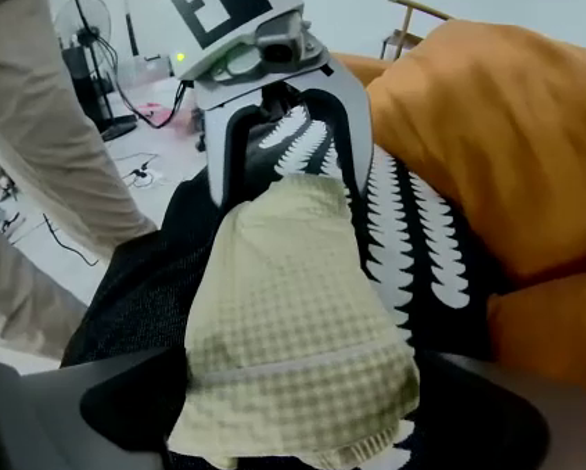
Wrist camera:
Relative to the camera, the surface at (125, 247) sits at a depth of 0.195 m.
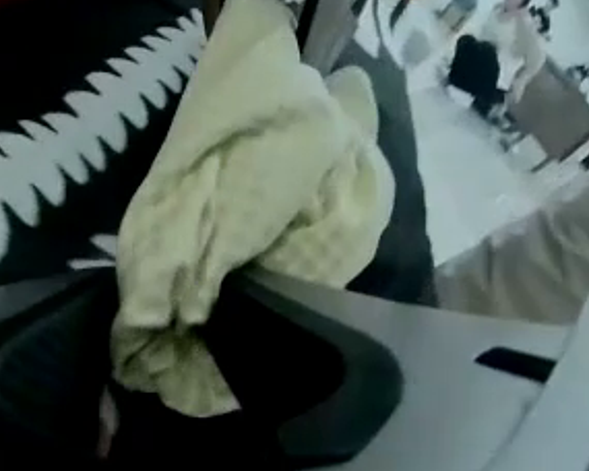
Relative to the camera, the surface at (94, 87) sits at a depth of 0.123 m.
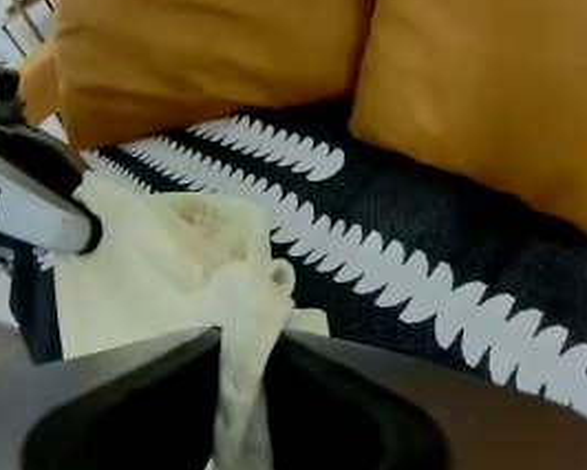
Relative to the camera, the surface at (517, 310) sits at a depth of 0.177 m.
